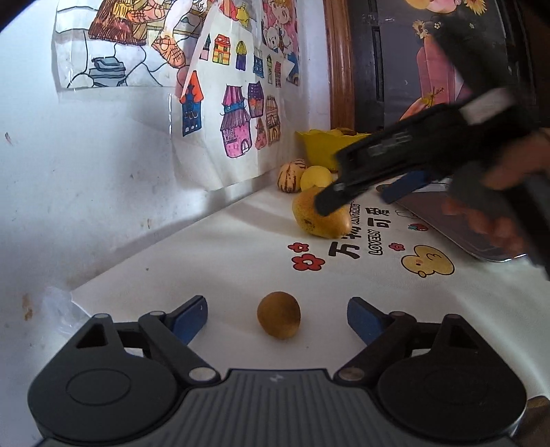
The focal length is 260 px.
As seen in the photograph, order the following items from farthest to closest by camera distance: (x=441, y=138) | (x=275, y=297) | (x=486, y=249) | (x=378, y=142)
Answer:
(x=486, y=249), (x=275, y=297), (x=378, y=142), (x=441, y=138)

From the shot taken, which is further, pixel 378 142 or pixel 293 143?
pixel 293 143

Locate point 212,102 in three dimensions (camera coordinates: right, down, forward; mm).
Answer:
(-84, -177, 290)

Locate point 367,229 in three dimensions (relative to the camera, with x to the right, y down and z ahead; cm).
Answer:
(11.2, -1.1, 30.2)

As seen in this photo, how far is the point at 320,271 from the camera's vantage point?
0.220 m

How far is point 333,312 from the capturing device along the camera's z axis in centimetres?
17.3

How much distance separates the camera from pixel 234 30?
0.280 m

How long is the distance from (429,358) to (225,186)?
12.60 inches

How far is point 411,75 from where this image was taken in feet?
2.349

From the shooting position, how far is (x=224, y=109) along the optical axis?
317mm

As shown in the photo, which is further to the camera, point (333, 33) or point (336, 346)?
point (333, 33)

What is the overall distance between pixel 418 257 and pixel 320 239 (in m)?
0.109

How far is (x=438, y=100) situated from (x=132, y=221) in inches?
40.85

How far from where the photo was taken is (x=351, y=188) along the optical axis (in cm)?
15.8

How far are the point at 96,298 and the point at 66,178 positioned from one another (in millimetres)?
95

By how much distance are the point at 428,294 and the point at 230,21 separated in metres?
0.411

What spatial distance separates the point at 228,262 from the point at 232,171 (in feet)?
0.594

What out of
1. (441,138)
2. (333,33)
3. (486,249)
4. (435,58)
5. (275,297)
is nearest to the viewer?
(441,138)

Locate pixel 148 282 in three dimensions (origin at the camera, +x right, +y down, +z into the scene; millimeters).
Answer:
(-92, 31, 165)

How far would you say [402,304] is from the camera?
17.3cm

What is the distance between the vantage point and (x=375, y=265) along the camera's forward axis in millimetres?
226

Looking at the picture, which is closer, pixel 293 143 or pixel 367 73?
pixel 293 143

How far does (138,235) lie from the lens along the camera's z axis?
0.225 m
